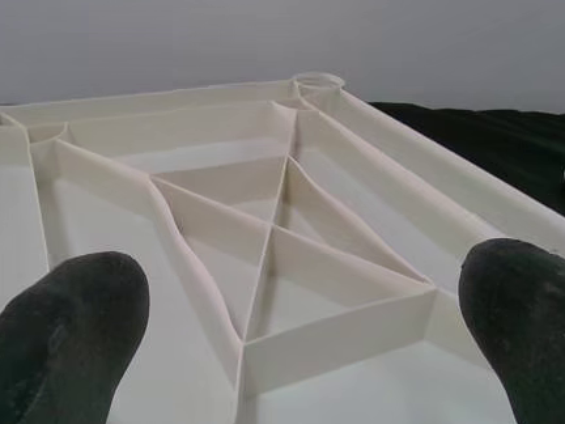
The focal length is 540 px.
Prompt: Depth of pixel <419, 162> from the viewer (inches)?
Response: Approximately 16.2 inches

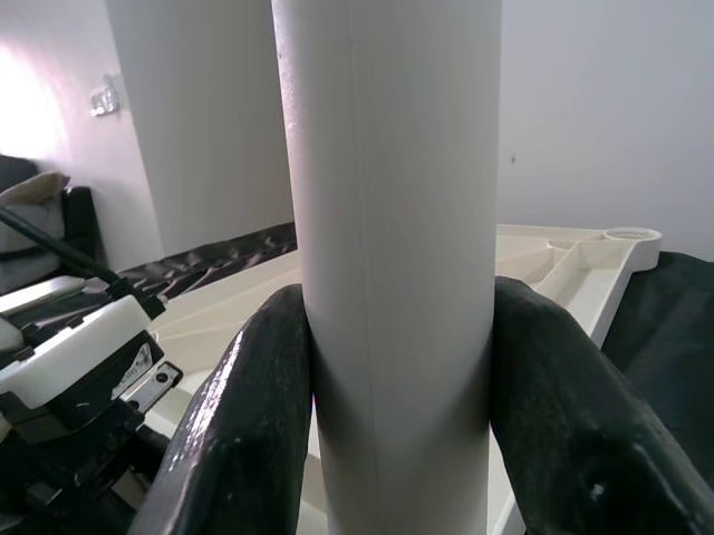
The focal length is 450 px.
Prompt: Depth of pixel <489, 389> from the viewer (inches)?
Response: Approximately 3.1 inches

